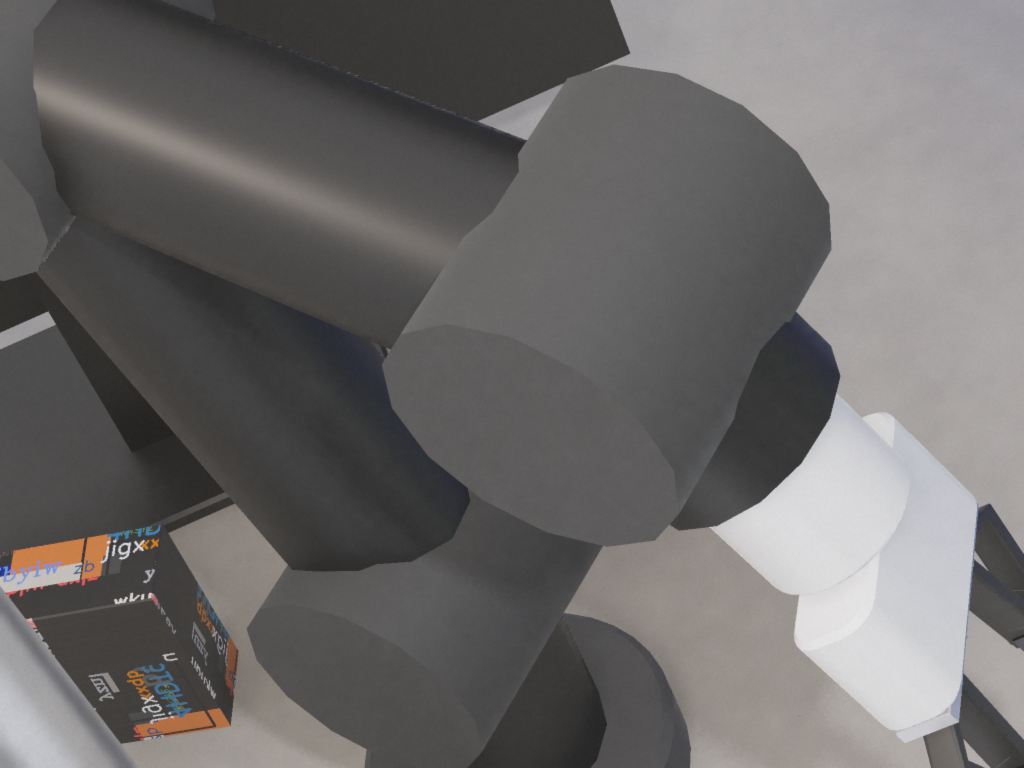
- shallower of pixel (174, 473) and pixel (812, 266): pixel (812, 266)
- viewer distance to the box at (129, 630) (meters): 1.5
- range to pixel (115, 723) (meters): 1.6
